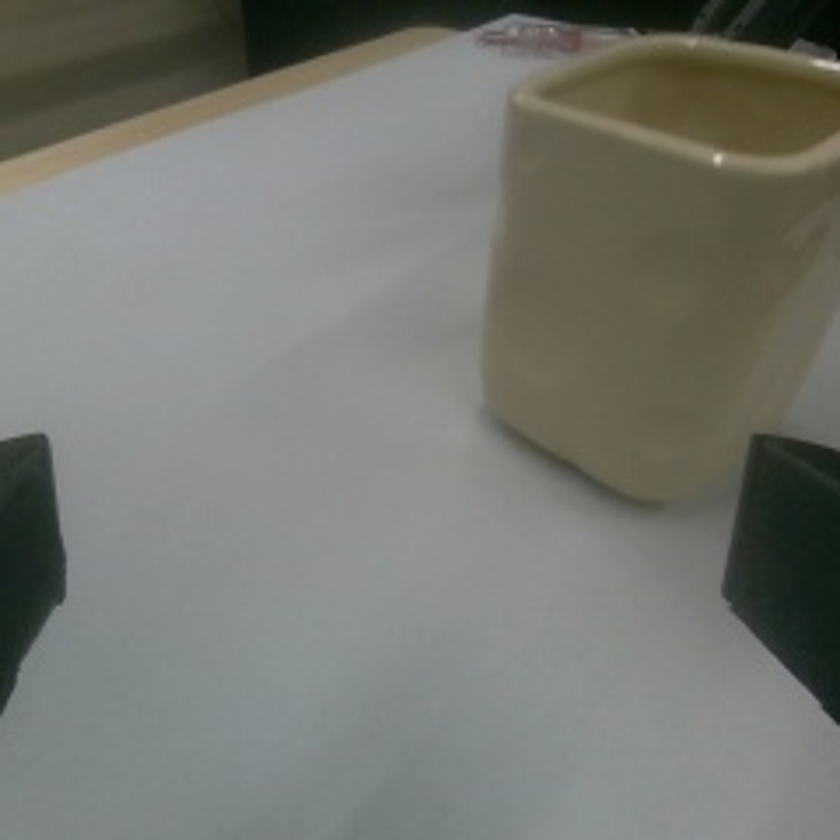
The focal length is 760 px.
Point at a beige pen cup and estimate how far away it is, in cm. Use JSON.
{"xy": [705, 152], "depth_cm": 16.1}
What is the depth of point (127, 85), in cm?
167.2
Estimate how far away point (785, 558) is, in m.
0.085
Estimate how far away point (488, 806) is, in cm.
16.8
